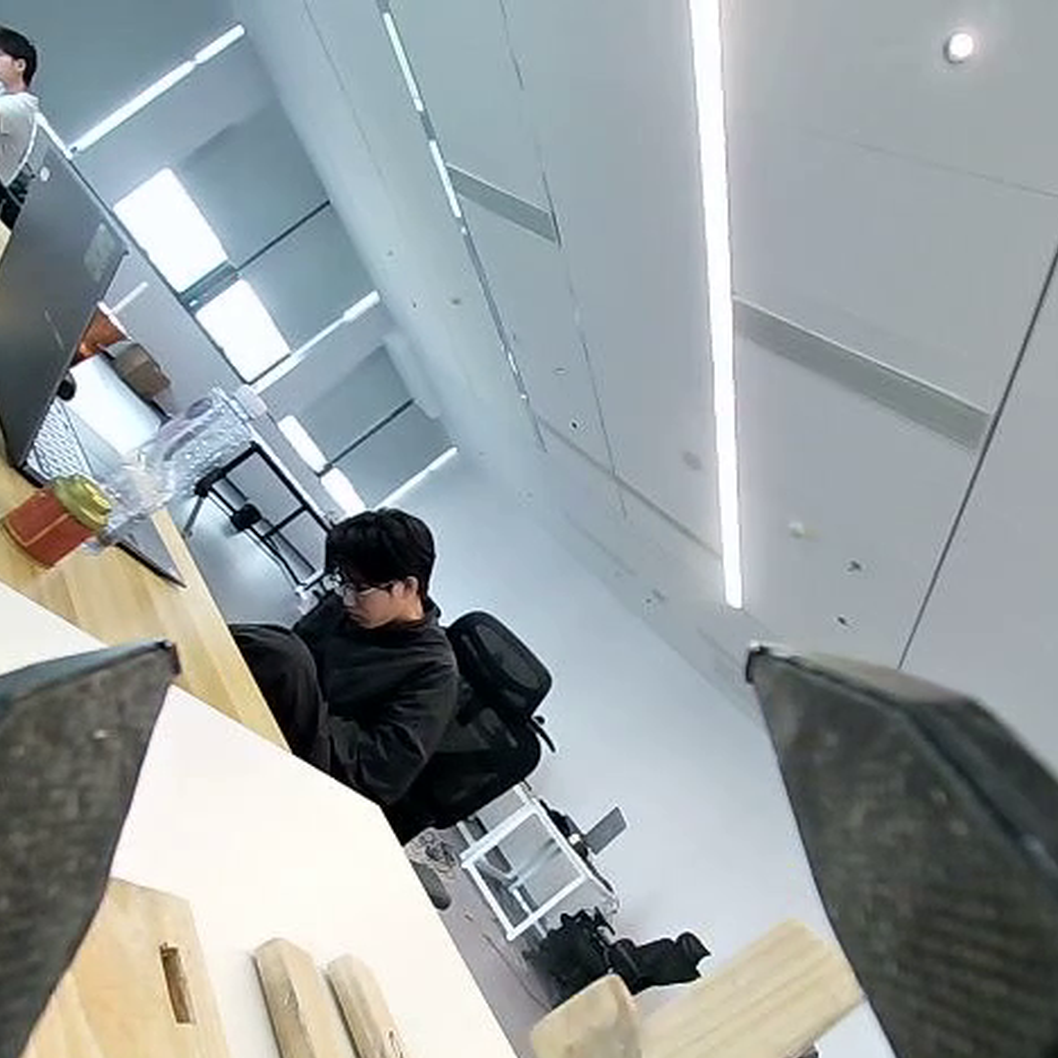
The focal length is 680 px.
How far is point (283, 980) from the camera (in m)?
0.378
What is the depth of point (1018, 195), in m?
1.541
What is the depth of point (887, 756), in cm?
6.6
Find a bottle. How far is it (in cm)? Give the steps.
Pixel: (211, 430)
Endpoints: (153, 437), (190, 486)
Apparent span = sqrt((190 - 153)**2 + (486 - 437)**2) = 61 px
True span ~ 6.0 cm
Depth = focal length * true span / apparent span = 680 * 6.0 / 61 = 66.9 cm
